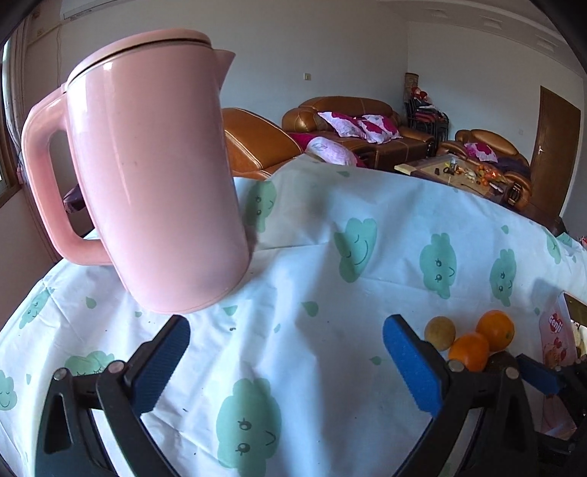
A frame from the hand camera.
<question>Check the photo: how much farther is pixel (337, 344) than the pink kettle near (155, 180) (cm)?</question>
<answer>2 centimeters</answer>
<question>i need the depth for the tablecloth near (331, 256)
(in cm)</question>
<answer>19 centimeters</answer>
<question>For this image, determine the depth of pixel (373, 393). (in cm)</question>
<answer>12 centimeters</answer>
<question>What's the depth to pixel (165, 364) (cm)?</question>
<answer>7 centimeters</answer>
<question>What distance is there between the pink kettle near (155, 180) and the tablecloth near (331, 256) (cm)?</question>
<answer>15 centimeters</answer>
